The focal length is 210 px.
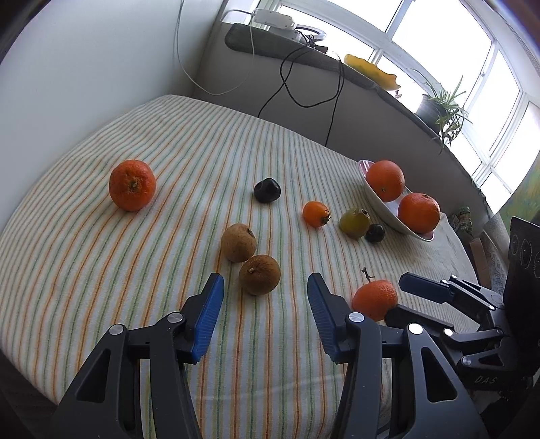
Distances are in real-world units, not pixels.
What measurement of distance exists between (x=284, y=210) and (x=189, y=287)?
0.12 meters

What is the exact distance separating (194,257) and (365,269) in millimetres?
158

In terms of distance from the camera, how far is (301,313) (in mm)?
134

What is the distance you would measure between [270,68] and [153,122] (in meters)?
0.37

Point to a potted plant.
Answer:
(438,108)

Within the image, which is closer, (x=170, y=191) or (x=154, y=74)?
(x=170, y=191)

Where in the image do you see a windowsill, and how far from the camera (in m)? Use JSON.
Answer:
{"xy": [387, 91], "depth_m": 0.474}

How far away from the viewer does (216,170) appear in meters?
0.20

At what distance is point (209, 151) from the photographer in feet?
0.75

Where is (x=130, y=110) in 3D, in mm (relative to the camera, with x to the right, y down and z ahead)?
(-218, -182, 243)

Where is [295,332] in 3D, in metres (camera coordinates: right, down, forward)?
(0.019, 0.071, 0.122)

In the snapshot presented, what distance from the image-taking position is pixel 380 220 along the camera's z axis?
0.27m

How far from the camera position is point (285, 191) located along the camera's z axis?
0.23 meters

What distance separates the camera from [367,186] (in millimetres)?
255

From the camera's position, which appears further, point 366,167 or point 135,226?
point 366,167

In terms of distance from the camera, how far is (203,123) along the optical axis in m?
0.27

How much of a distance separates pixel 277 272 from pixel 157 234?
0.09m

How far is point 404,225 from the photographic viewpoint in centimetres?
22.5

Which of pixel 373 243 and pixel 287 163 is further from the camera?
pixel 287 163
